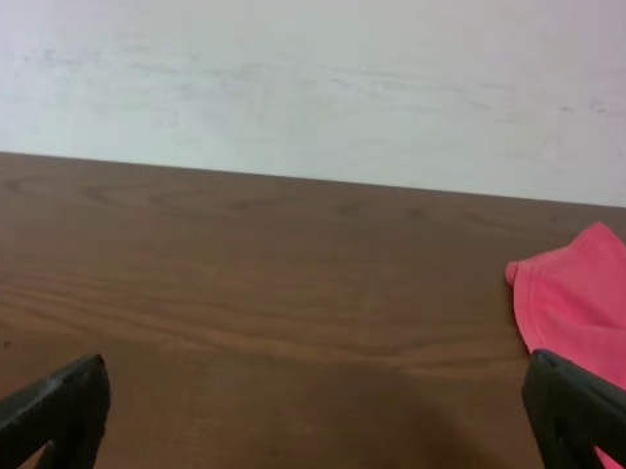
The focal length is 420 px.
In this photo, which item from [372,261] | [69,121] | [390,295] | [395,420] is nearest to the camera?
[395,420]

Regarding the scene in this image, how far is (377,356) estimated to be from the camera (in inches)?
12.78

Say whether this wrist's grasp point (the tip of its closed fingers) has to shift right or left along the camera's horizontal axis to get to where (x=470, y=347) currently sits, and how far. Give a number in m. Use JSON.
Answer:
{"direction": "right", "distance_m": 0.126}

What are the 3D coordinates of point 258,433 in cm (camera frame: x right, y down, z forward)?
(-3.4, 12.5, 26.4)

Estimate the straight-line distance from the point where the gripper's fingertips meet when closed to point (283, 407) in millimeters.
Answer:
205

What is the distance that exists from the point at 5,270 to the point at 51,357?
0.137m

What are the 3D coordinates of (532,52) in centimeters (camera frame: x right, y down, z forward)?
(25.7, -21.2, 48.9)

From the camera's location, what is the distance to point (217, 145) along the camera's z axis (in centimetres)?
59.2

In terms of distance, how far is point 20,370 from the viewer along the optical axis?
294mm

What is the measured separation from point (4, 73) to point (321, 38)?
1.444 feet

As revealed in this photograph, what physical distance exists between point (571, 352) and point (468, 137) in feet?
1.000

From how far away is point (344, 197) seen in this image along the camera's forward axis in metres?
0.557

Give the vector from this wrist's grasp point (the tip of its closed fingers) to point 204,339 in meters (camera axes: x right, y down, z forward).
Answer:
(-0.085, 0.047, 0.235)

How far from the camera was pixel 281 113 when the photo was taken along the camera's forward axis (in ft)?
1.834

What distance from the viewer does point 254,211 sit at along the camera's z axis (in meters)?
0.509

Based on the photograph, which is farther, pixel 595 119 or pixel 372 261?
pixel 595 119

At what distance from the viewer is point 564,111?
1.696 ft

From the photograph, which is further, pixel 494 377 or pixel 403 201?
pixel 403 201

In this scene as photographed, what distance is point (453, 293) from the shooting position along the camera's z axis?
39.5 centimetres

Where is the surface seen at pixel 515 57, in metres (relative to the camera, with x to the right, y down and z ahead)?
(0.239, -0.208, 0.494)

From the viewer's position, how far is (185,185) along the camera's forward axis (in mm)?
563

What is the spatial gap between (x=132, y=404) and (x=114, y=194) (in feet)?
1.077

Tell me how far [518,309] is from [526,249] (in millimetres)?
125

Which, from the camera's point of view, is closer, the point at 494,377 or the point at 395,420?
the point at 395,420

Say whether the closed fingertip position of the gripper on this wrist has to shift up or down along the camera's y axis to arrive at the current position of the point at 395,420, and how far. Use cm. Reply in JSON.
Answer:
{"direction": "down", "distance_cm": 8.8}

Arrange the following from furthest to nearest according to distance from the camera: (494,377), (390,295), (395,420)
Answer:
(390,295)
(494,377)
(395,420)

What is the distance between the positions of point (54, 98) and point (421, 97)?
50.2 centimetres
